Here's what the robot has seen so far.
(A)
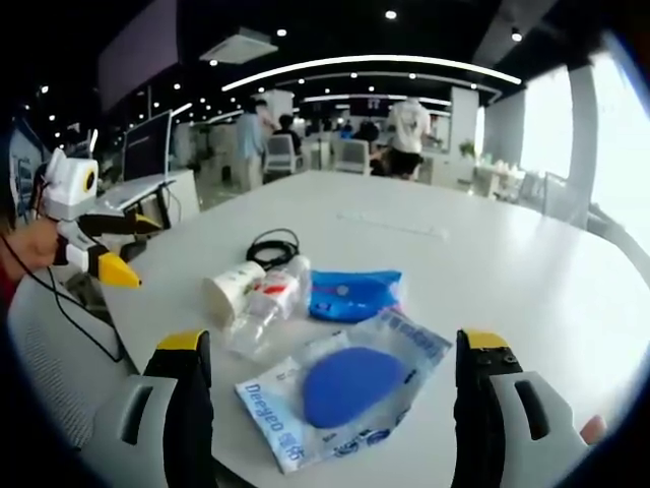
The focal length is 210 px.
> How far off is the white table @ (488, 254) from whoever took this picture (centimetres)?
41.2 cm
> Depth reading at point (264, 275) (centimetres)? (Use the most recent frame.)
30.2 cm
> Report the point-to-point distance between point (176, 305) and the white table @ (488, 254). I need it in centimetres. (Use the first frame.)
64.8 cm
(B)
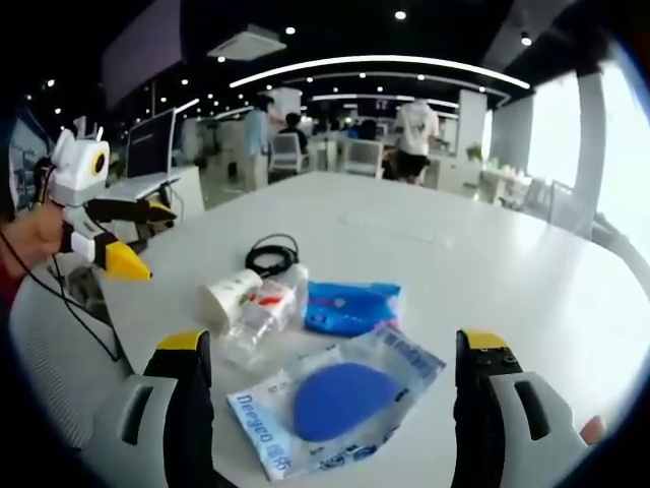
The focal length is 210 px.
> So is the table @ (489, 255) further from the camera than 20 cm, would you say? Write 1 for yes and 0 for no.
1
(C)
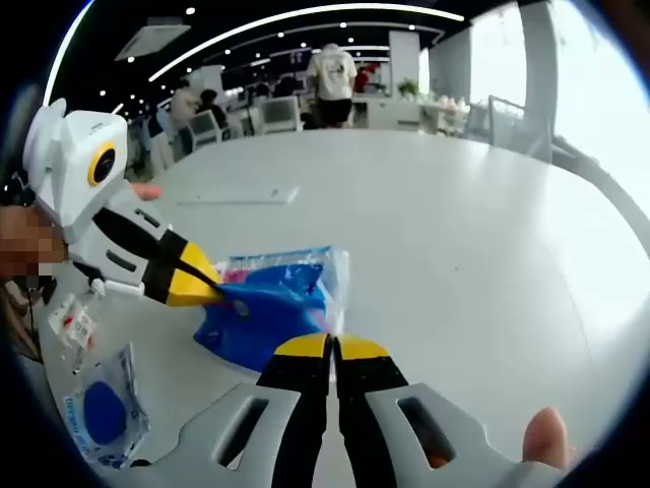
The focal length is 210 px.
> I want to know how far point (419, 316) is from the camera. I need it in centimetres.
17.9 cm
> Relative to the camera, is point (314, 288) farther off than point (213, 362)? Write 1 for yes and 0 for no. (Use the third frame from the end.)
1
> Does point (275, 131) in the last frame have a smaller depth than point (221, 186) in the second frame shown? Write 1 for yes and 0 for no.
1
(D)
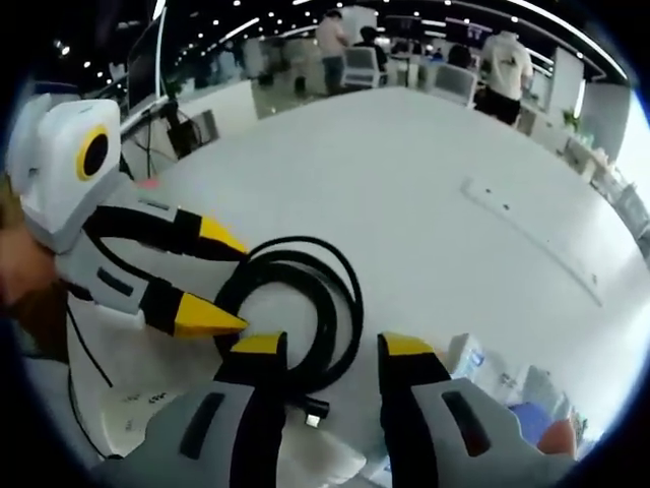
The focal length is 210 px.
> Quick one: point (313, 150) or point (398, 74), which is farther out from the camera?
point (398, 74)
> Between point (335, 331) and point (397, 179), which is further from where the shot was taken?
point (397, 179)
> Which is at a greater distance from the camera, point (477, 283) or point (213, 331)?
point (477, 283)
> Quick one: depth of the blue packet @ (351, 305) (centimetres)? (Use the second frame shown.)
29.4 cm
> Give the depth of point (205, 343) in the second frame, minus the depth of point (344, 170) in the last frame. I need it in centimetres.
-17.3 cm
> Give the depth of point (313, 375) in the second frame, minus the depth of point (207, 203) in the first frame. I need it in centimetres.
-291.9 cm
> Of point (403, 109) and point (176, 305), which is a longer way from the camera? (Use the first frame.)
point (403, 109)
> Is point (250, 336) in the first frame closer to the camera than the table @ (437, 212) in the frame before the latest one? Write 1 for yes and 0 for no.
1
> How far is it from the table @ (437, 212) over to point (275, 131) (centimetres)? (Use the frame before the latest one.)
236.7 cm
